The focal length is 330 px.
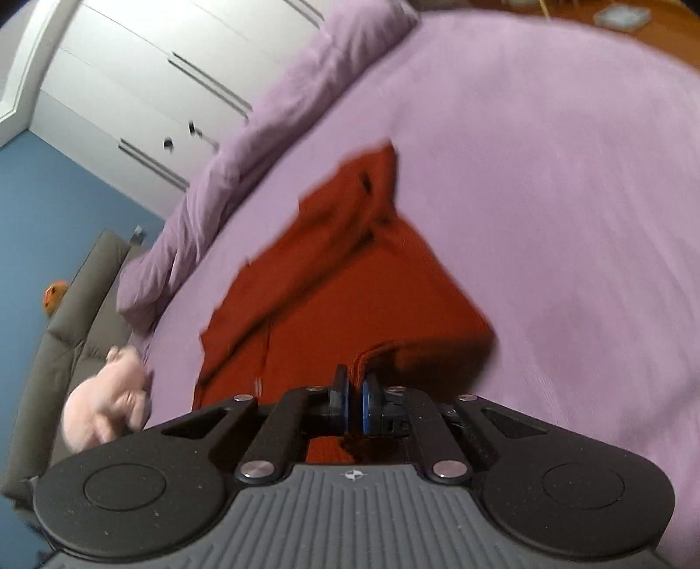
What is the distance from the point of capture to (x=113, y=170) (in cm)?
210.2

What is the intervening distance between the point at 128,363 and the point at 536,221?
1007 millimetres

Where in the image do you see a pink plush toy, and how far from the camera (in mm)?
(108, 393), 671 mm

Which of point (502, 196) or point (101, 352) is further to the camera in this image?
point (101, 352)

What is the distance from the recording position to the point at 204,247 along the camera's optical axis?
105.2cm

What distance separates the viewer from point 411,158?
0.372 meters

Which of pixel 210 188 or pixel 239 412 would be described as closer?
pixel 239 412

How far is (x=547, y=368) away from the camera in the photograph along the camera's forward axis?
0.137 metres

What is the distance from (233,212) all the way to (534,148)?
966 mm

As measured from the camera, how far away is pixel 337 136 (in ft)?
2.032

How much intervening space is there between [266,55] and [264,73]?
14.6 centimetres

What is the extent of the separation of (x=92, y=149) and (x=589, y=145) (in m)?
3.161

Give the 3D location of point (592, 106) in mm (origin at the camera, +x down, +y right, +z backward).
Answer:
(-164, 210, -190)

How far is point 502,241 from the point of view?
209mm

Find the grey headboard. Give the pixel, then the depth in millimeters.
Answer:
(74, 316), 1266 millimeters

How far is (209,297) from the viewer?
746mm

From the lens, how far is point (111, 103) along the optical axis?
5.509 ft

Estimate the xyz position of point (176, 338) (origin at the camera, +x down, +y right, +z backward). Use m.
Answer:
(0.128, -0.508, -0.835)

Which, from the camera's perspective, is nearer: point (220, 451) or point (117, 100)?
point (220, 451)
